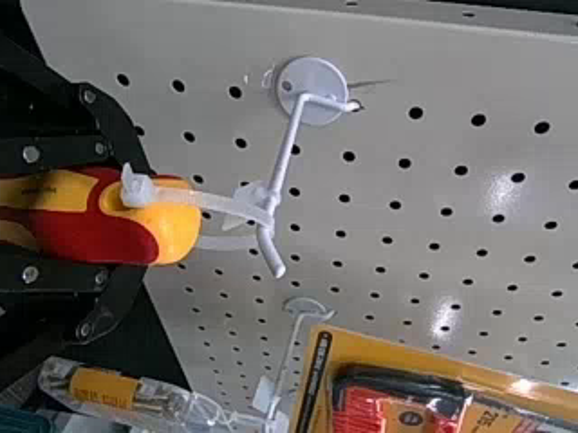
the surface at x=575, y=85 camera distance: 15.3 centimetres.
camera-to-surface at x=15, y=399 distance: 57.4 centimetres.
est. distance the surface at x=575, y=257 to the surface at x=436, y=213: 8.8 centimetres.
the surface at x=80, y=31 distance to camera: 18.9 centimetres.
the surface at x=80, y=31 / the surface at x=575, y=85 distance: 22.2 centimetres.
